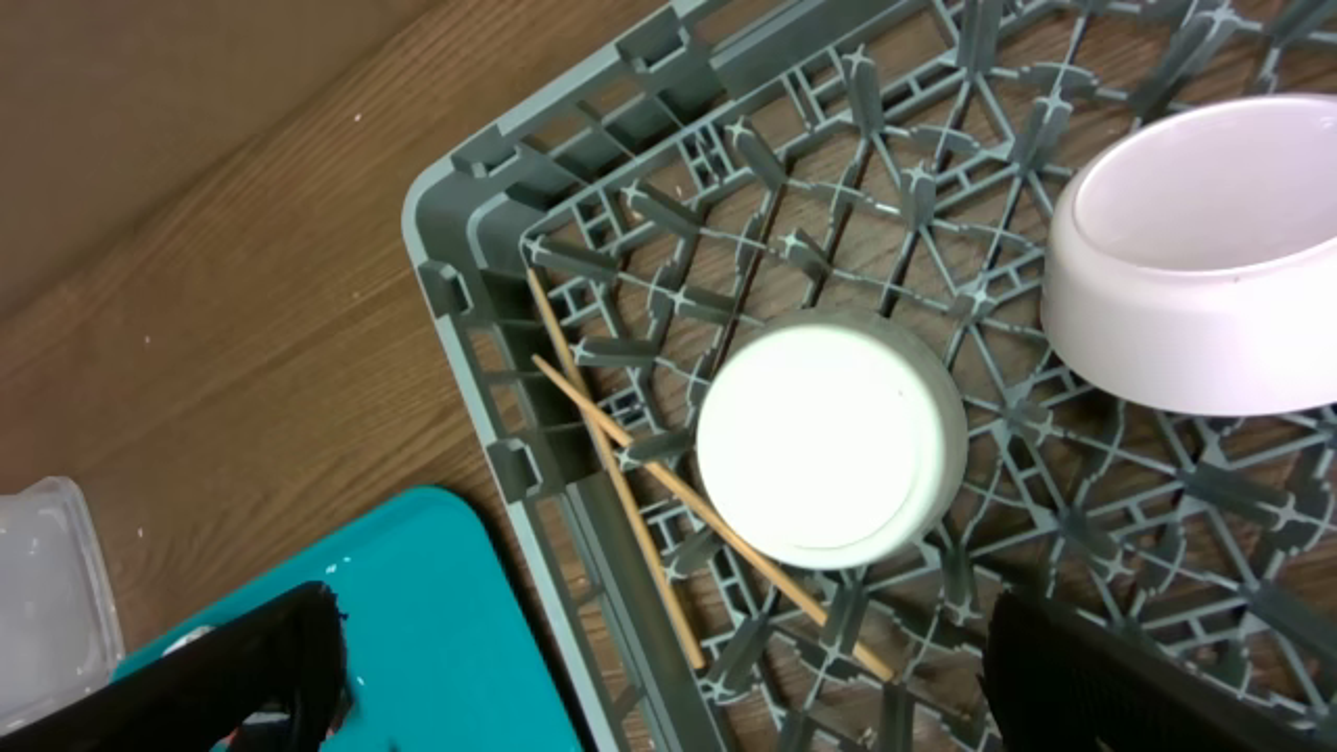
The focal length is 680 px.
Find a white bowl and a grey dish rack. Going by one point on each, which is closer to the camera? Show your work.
White bowl: at (1191, 268), depth ≈ 20.8 cm
Grey dish rack: at (805, 153), depth ≈ 35.8 cm
Comparison: 20.8 < 35.8
Answer: white bowl
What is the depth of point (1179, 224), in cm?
21.5
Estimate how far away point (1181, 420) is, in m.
0.291
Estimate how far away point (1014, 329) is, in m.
0.314
